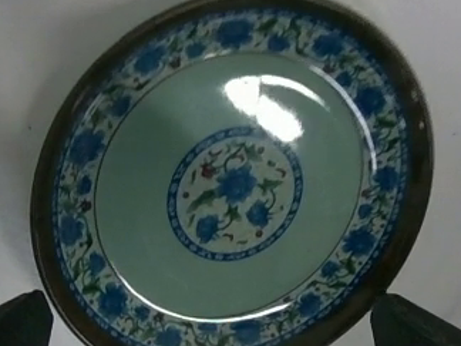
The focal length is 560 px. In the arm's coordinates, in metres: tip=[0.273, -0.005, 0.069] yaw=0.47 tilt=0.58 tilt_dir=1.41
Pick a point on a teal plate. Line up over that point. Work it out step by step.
Teal plate: at (231, 184)
Where the gripper would land: (152, 222)
Error right in the image ≈ 0.030 m
Error up in the image ≈ 0.011 m
Image right, in the arm's axes = (cos(yaw), sin(yaw)) = (cos(0.47), sin(0.47)) = (0.892, 0.453)
Image up, in the arm's axes = (-sin(yaw), cos(yaw)) = (-0.453, 0.892)
Move = error right × image right + error up × image up = 0.030 × (0.892, 0.453) + 0.011 × (-0.453, 0.892) = (0.022, 0.023) m
Target = tip + move = (0.273, -0.005) + (0.022, 0.023) = (0.295, 0.018) m
Distance to move = √(0.022² + 0.023²) = 0.032 m
Already lined up (within 0.02 m)? 0.032 ≥ 0.02, so no
